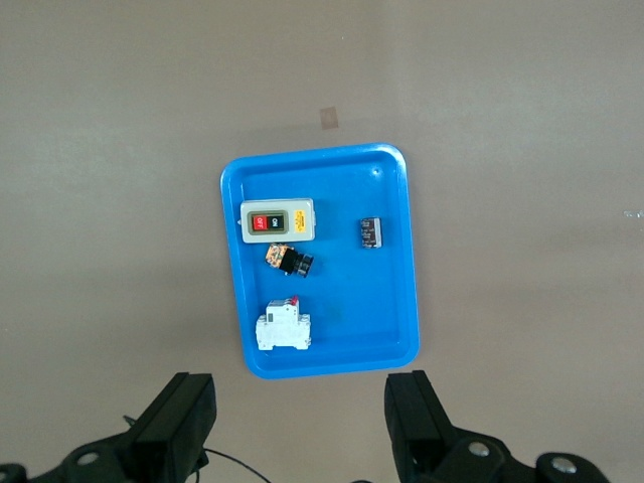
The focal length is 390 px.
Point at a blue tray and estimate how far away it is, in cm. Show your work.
Pixel: (356, 292)
Edges: (310, 151), (333, 372)
Size in pixels = √((333 - 310)² + (372 - 151)²) = 222 px
Real size ≈ 32.6 cm
Distance = focal length × real size / size in pixels = 390 × 32.6 / 222 = 57.3 cm
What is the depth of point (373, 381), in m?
0.62
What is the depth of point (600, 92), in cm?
55.1
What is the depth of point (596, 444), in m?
0.63
